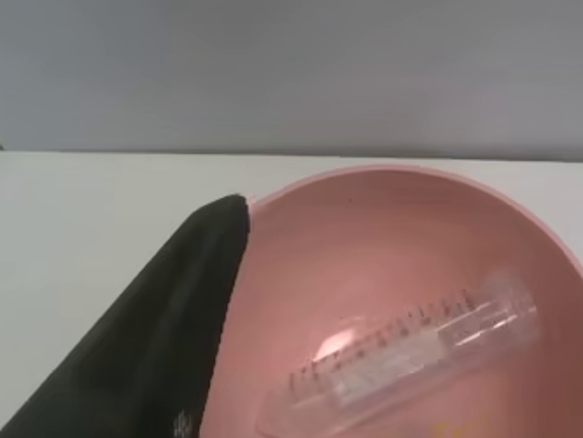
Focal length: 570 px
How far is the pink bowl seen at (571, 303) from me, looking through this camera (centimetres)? approximately 18.9 centimetres
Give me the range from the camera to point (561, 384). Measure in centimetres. approximately 18.7 centimetres
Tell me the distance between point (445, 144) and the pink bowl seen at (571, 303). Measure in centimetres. approximately 13.9 centimetres
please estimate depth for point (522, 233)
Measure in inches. approximately 8.1 inches
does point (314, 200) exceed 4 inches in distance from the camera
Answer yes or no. yes
